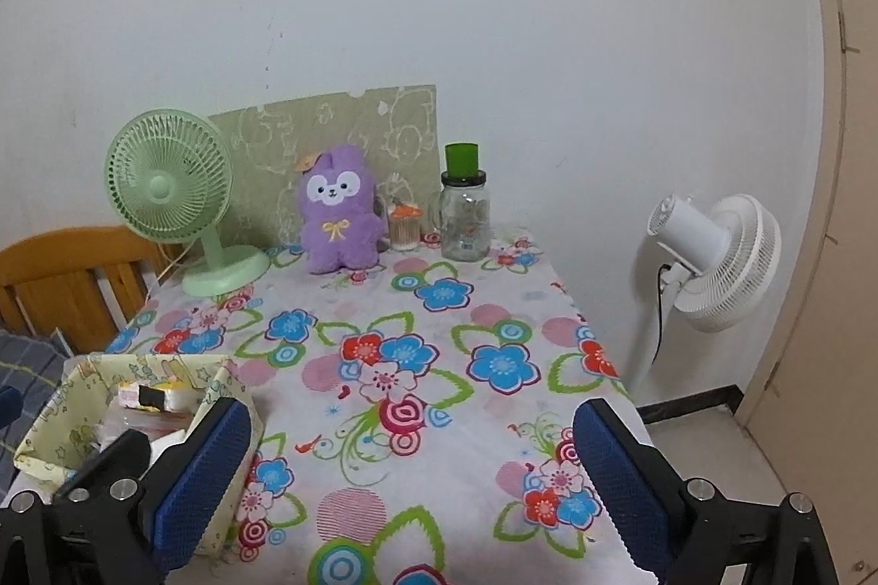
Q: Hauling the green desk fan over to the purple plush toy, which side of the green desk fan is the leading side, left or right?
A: Right.
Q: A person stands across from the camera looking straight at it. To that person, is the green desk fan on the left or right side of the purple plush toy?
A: Right.
